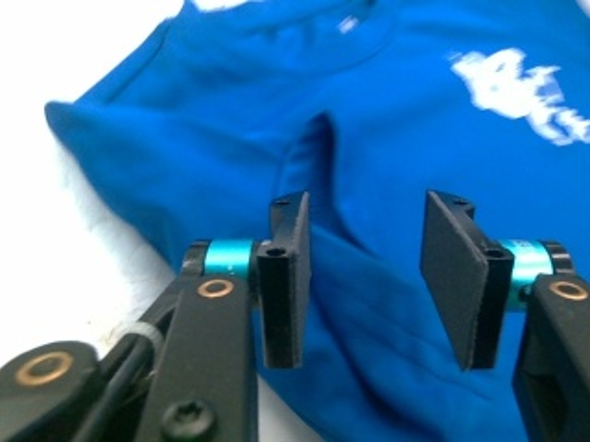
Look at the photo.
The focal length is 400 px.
**Tell me the distance from the viewpoint to the shirt at pixel x=495, y=185. Measure in mm.**
181

**what is distance of the spot at pixel x=284, y=282 to the camera
Measure in mm.**
80

**What's the depth of the spot at pixel x=483, y=124 in this frame, in mm?**
201

**What's the distance between the spot at pixel x=284, y=282 and the shirt at pixel x=495, y=185, in mm?**
143

**How far from the spot at pixel x=153, y=111 is the spot at pixel x=356, y=122, in mm?**
83

**Checking: how far is the spot at pixel x=153, y=111 from my camera right now, in mm?**
149

**what's the real distance the spot at pixel x=500, y=279 to the spot at pixel x=23, y=161
Measure in mm.**
144

**How far is the spot at pixel x=23, y=161 from where the picture was taken, in mm?**
136

